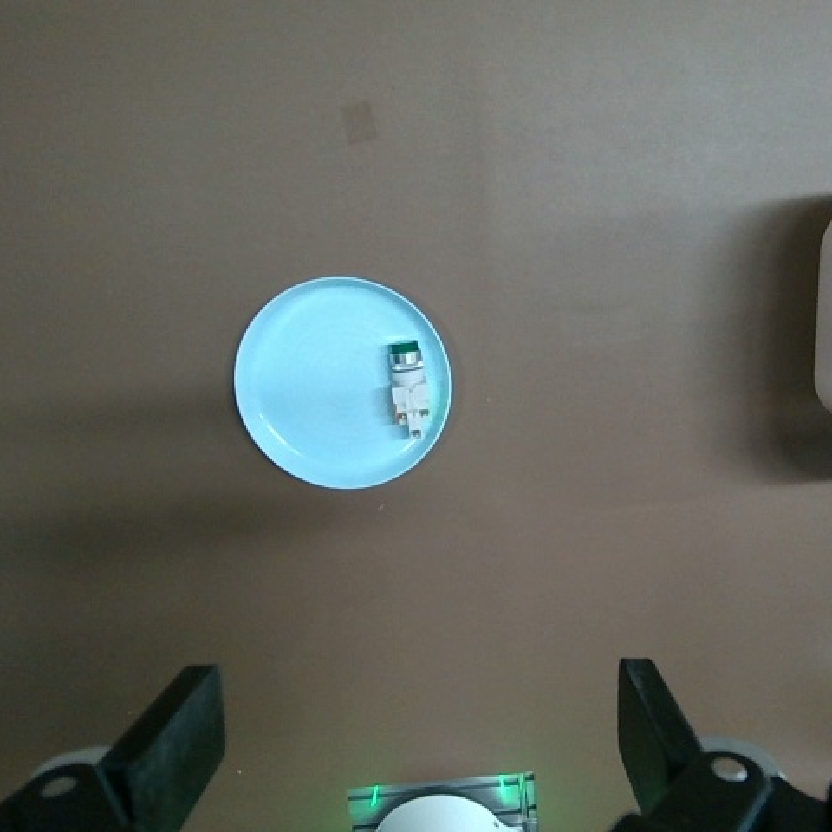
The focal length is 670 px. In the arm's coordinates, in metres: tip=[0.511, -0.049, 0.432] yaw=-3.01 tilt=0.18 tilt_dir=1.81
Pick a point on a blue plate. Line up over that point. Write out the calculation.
Blue plate: pixel (312, 382)
Where the gripper would land: (443, 367)
Offset right in the picture ≈ -0.115 m
Offset up in the picture ≈ -0.012 m
Picture right, in the arm's axes = (cos(yaw), sin(yaw)) = (cos(-3.01), sin(-3.01)) = (-0.991, -0.131)
Picture up, in the arm's axes = (-sin(yaw), cos(yaw)) = (0.131, -0.991)
Move = offset right · picture right + offset up · picture up = -0.115 · (-0.991, -0.131) + (-0.012) · (0.131, -0.991) = (0.112, 0.027) m
Target = tip + move = (0.511, -0.049) + (0.112, 0.027) = (0.623, -0.022) m
Length of the move = √(0.112² + 0.027²) = 0.115 m
Lined up to begin with (within 0.02 m)? 0.115 ≥ 0.02, so no
